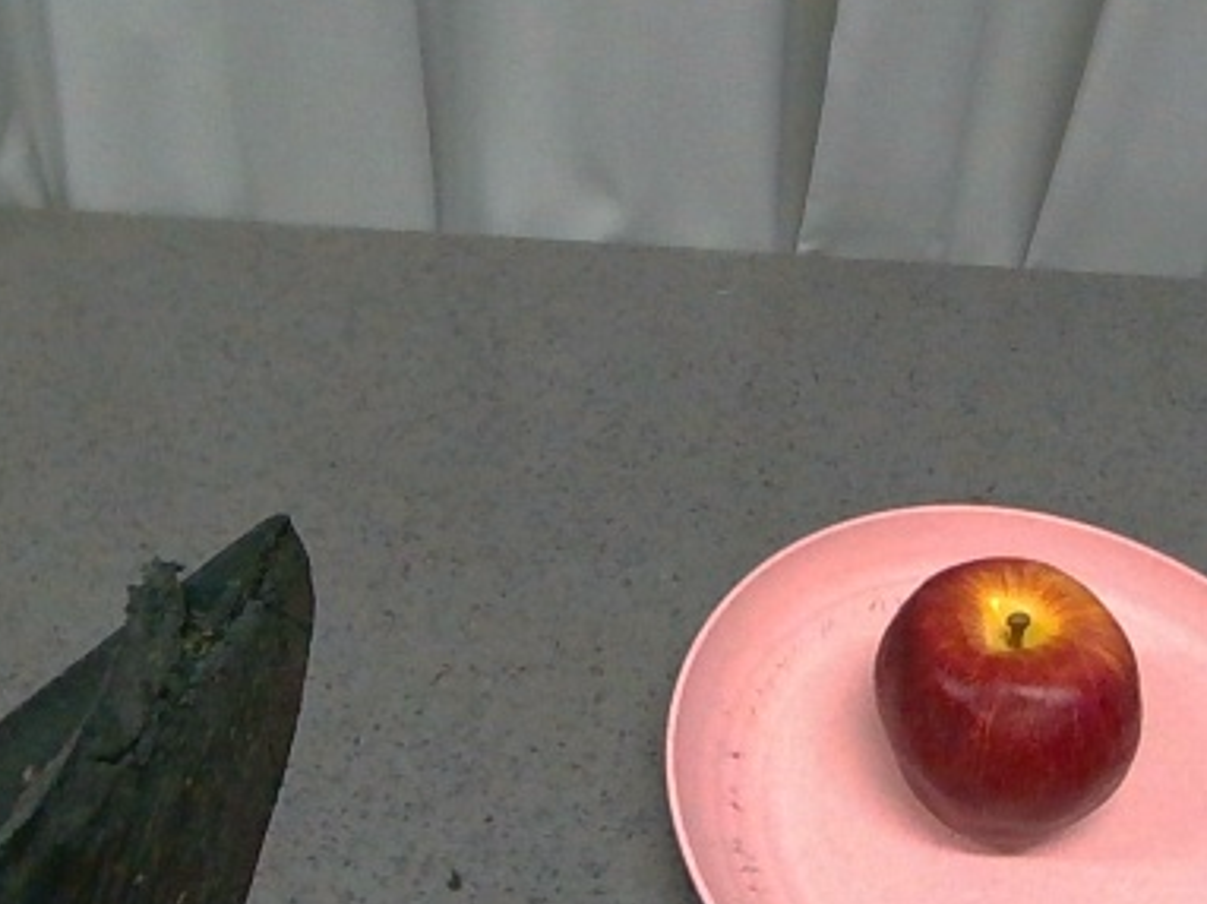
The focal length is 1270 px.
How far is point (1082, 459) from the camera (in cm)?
56.6
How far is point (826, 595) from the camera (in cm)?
45.8
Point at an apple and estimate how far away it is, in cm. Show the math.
Location: (1006, 671)
Opposite edges: (945, 567), (1071, 819)
Apparent size = √((1071 - 945)² + (819 - 567)²) = 282 px
Real size ≈ 8.0 cm
Depth = focal length × real size / apparent size = 1270 × 8.0 / 282 = 36.0 cm
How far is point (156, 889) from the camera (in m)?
0.08
